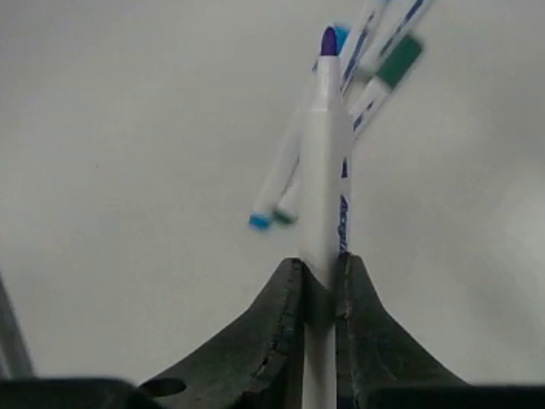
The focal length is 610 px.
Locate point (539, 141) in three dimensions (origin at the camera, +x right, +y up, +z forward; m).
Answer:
(0.122, 0.029, 0.265)

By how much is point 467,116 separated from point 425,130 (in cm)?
2.2

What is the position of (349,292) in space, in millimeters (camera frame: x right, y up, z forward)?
(15, -16, 114)

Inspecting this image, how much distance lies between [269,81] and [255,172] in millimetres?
57

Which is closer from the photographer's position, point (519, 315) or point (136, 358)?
point (519, 315)

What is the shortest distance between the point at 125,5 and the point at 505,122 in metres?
0.302

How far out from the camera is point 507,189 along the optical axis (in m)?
0.268

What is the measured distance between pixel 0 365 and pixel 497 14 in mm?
366

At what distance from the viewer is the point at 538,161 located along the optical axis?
0.865 ft

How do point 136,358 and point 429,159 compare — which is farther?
point 136,358

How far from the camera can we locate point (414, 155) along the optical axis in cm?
29.8

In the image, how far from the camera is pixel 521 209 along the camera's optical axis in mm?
263

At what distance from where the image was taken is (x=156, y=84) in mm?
415

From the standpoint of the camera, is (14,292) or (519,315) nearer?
(519,315)

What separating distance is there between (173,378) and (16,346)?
380 mm

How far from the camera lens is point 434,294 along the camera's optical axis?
0.274 meters

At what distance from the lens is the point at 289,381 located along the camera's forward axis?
8.2 centimetres

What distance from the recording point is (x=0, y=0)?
1.820 ft

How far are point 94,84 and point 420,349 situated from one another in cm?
40.7

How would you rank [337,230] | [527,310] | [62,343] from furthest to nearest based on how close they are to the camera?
[62,343], [527,310], [337,230]

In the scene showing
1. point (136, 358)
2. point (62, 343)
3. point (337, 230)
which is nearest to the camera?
point (337, 230)

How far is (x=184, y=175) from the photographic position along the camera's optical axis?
1.244 ft

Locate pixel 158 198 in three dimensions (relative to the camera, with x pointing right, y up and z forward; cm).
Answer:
(-6.9, 0.4, 38.6)
